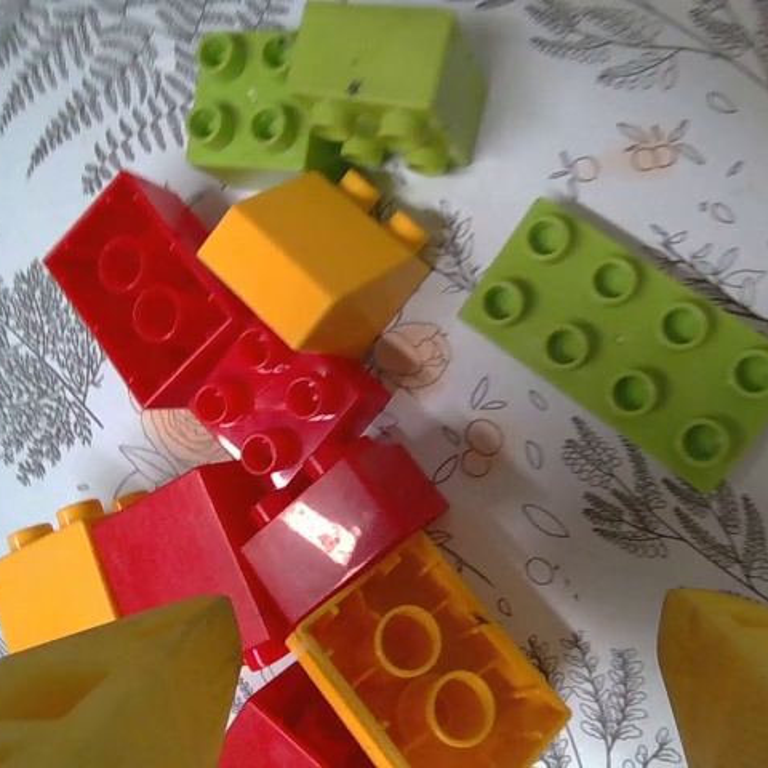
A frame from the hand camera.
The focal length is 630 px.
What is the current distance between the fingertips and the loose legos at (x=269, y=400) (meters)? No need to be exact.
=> It measures 0.07 meters.
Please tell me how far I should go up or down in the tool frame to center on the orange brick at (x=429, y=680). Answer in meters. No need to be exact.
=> Shift 0.03 meters down.
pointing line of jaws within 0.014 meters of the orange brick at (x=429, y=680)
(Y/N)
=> N
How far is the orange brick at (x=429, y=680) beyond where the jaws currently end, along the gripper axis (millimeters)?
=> 16 millimeters in the pointing direction.
